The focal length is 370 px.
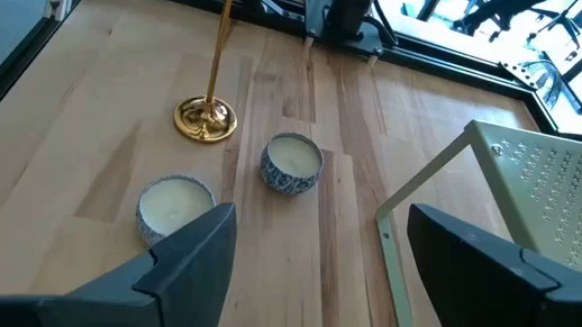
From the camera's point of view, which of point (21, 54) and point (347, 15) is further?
point (347, 15)

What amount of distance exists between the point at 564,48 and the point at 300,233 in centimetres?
377.8

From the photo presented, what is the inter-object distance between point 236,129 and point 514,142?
0.871 ft

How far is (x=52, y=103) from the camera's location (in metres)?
0.352

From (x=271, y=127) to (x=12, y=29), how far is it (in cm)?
34.8

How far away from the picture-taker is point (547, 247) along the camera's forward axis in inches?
8.48

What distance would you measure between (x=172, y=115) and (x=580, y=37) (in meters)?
3.851

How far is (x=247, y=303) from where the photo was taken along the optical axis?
29.5 centimetres

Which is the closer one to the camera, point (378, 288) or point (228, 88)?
point (378, 288)

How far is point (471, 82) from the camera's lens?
61.7 centimetres

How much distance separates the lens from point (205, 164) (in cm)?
36.3

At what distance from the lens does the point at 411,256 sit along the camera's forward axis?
0.370 meters

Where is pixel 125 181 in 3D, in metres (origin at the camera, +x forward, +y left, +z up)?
(0.327, 0.148, -0.016)

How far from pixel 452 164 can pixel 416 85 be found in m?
0.155

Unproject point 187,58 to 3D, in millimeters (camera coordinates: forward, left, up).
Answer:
(449, 129, 130)

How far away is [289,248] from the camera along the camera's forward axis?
0.335 meters

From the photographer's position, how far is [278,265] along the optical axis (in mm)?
322

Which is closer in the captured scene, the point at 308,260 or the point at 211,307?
the point at 211,307

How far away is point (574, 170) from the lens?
278 mm

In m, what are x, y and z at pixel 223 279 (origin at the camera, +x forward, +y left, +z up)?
(0.092, 0.017, -0.029)

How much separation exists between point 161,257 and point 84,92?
366 mm

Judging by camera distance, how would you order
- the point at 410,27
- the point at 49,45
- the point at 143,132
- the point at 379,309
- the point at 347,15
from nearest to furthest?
the point at 379,309 → the point at 143,132 → the point at 49,45 → the point at 347,15 → the point at 410,27

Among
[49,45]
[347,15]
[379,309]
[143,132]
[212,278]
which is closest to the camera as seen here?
[212,278]
